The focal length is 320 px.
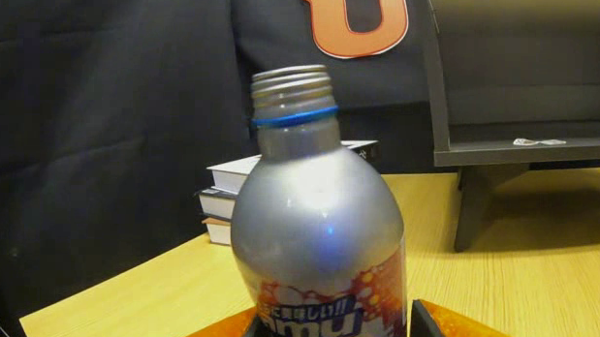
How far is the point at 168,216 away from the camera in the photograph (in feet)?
2.643

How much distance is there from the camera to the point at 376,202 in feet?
0.341

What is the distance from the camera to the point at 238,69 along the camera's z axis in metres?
0.929

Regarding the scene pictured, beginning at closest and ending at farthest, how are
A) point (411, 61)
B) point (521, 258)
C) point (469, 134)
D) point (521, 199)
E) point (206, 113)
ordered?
1. point (521, 258)
2. point (469, 134)
3. point (521, 199)
4. point (411, 61)
5. point (206, 113)

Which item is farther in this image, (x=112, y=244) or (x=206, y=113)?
(x=206, y=113)

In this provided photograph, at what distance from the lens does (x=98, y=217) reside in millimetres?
678

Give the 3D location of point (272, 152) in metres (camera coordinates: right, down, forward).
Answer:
(-0.010, -0.006, 0.107)

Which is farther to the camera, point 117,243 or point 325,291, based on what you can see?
point 117,243

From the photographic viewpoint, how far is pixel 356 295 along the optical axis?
9.8 cm

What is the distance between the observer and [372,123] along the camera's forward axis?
2.425ft

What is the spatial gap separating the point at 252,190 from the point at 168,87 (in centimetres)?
80.9

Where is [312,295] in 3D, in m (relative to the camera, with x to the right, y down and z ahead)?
(0.003, 0.049, 0.096)

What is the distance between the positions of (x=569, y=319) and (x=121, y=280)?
21.20 inches

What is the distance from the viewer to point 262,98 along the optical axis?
10.4 cm

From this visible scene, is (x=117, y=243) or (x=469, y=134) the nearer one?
(x=469, y=134)

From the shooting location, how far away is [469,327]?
0.103m

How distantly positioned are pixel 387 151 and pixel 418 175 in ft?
0.338

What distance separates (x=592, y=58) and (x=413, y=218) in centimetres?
46.7

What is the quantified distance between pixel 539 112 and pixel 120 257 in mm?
1026

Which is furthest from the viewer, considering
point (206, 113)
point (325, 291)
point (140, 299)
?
point (206, 113)

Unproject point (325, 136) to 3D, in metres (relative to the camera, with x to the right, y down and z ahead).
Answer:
(0.009, -0.013, 0.106)

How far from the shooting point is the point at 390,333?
111mm

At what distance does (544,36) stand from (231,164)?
0.587 m
